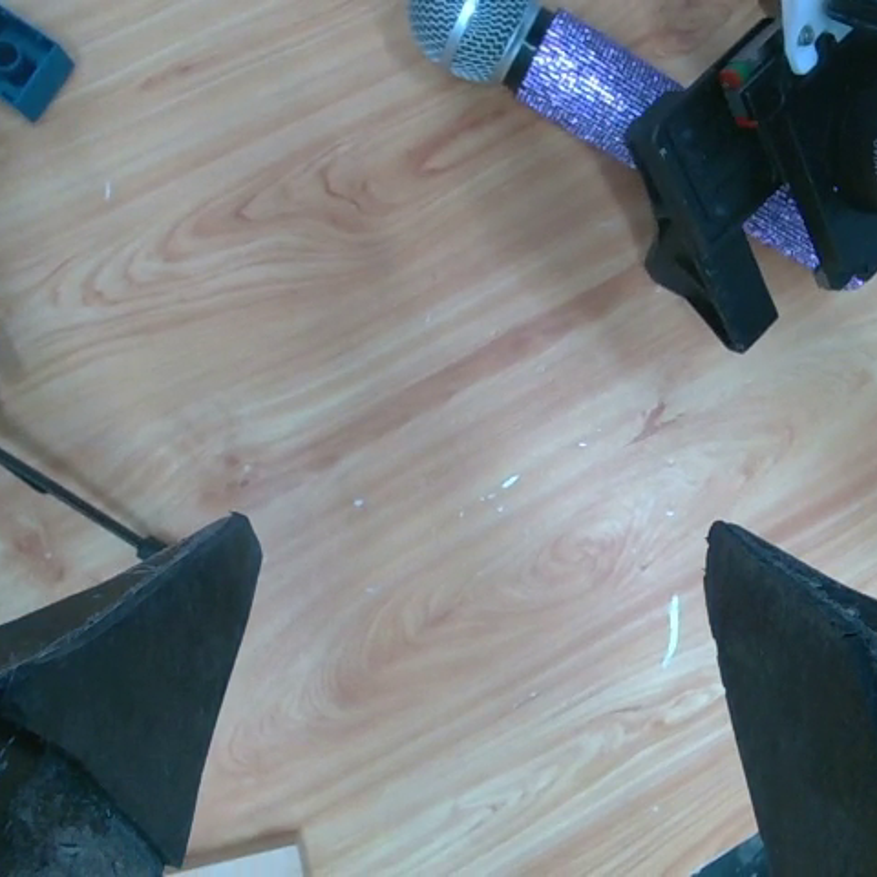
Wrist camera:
Operator: Relative to the gripper, is the purple glitter microphone on the left? Answer yes or no.
Robot: no
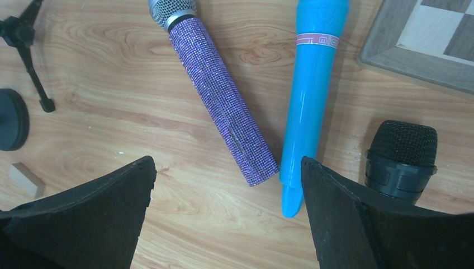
Operator: Relative to the gripper, is the chessboard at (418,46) on the left? Answer yes or no.
Robot: no
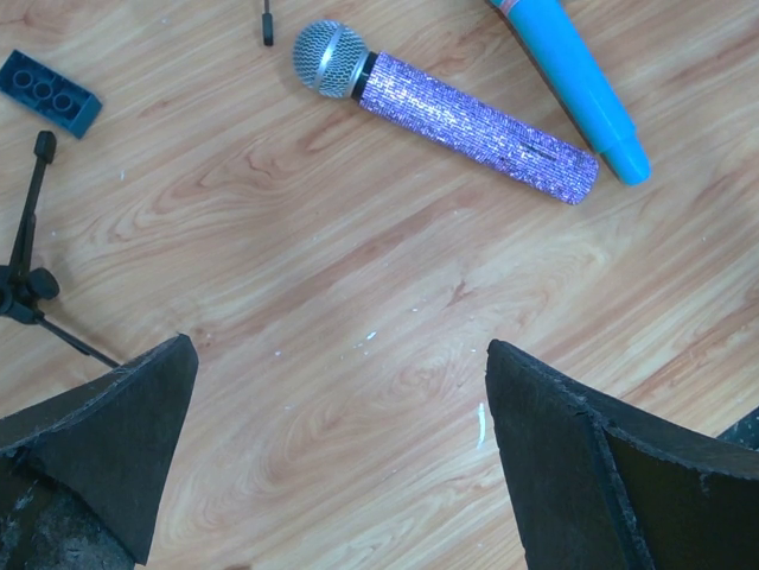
Operator: Relative to the gripper, is the blue toy brick on the left? Answer yes or no.
Robot: yes
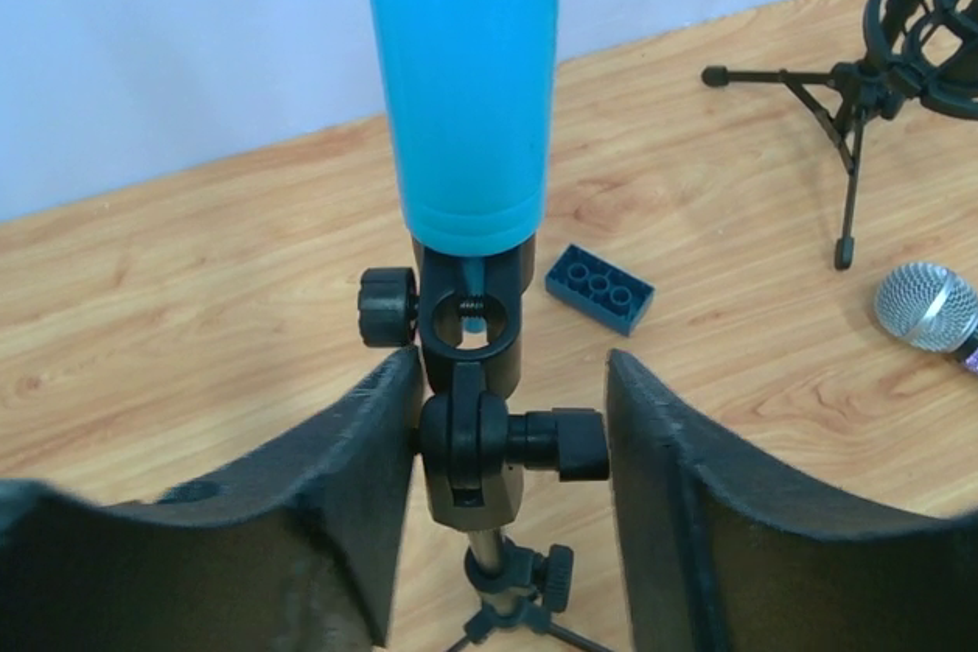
Operator: Relative to the gripper, is the blue brick on the left? Answer yes or no.
Robot: no
